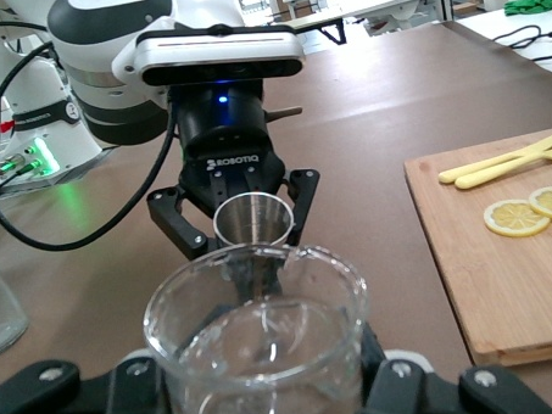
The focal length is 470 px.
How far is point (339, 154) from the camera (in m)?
0.732
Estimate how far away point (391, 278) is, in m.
0.429
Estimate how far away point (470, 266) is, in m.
0.391
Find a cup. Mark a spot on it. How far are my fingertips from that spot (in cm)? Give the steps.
Where the fingertips would meet: at (288, 328), depth ≈ 16.4 cm
Cup: at (252, 330), depth ≈ 14.2 cm
Ahead = object depth - fingertip depth = 14.2 - 16.4 = -2.2 cm
Right of the fingertips ≈ -0.9 cm
Down from the fingertips ≈ -0.7 cm
Total distance = √(ahead² + right² + down²) = √((-2.2)² + (-0.9)² + (-0.7)²) = 2.5 cm
